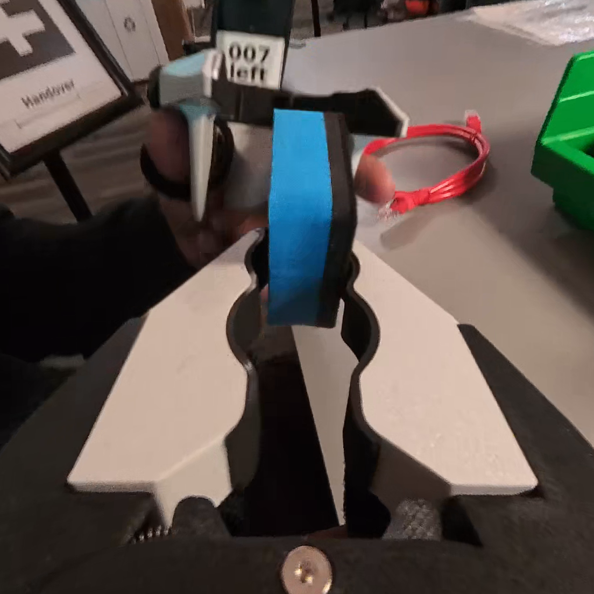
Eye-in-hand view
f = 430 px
Question: Find how much deeper the point at (104, 316) is than the grey table located at (546, 319) in this image.
Answer: 0.074 meters

Question: What's the camera depth reading for the point at (265, 437)?
Answer: 0.221 meters

Question: How far into the scene is the point at (62, 0), counting from the camera?
Answer: 0.561 meters

Question: Which object lies further away from the lens, the point at (244, 75) or the point at (436, 417)?
Answer: the point at (244, 75)

